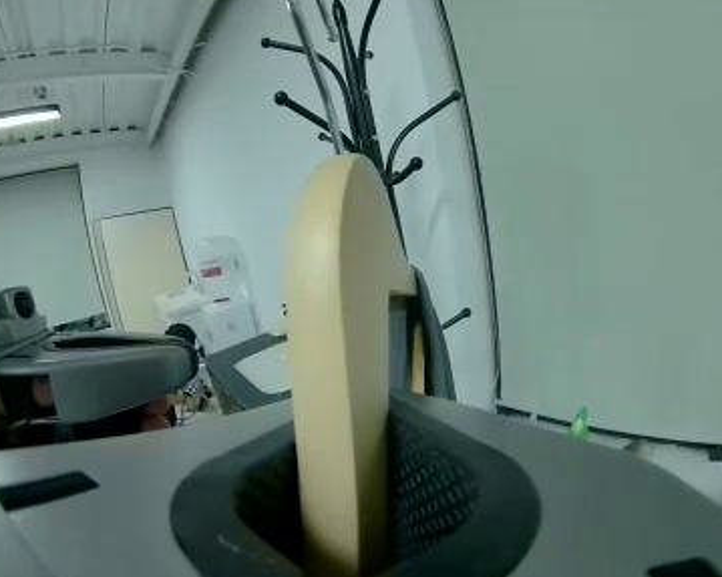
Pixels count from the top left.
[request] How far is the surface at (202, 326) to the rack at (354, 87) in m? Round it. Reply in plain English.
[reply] Somewhere around 2.2 meters.
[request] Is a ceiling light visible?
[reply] Yes, there is a lit ceiling light at the upper left.
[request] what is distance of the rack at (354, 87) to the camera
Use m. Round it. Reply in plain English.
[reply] It's about 0.5 meters away.
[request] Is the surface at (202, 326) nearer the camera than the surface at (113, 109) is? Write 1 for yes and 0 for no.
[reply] 1
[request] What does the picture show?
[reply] A tilted view of a white-walled room, with a pale wooden piece standing upright in a dark mesh-lined opening up close and a black coat stand behind it.
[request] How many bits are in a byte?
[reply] Eight bits
